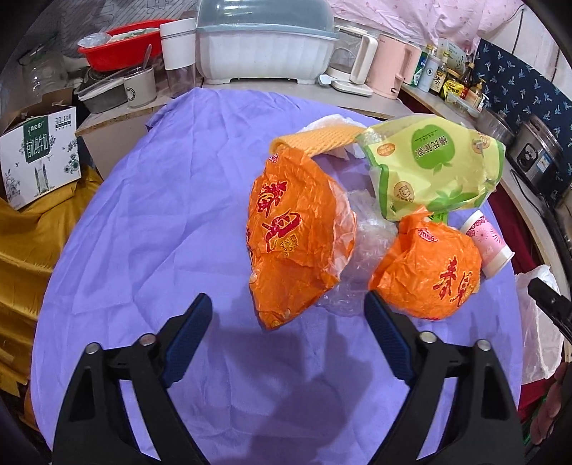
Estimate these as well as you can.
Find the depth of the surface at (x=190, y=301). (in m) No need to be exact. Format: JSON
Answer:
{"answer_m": 0.16}
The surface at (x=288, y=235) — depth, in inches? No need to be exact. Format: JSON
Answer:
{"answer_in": 6}
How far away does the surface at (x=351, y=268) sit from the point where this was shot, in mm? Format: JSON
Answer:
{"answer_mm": 146}
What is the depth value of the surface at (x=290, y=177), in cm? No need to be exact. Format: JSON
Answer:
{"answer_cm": 16}
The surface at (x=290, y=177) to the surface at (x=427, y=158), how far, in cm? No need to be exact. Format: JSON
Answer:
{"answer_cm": 14}
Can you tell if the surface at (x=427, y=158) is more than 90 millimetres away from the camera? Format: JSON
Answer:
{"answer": true}
